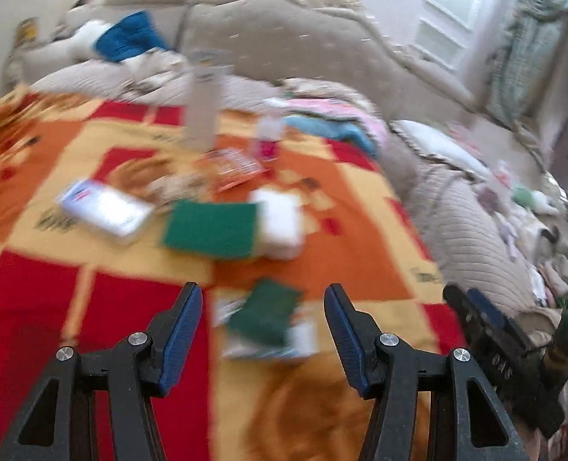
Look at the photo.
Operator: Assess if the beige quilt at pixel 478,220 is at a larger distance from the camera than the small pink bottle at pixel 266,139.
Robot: yep
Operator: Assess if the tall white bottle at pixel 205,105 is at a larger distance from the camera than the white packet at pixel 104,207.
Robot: yep
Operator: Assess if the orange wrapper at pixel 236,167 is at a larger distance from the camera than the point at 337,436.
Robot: yep
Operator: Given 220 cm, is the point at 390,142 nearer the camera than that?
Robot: yep
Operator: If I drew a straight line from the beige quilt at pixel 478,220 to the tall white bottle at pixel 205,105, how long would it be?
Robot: 1.113 m
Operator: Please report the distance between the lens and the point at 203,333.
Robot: 0.205 m
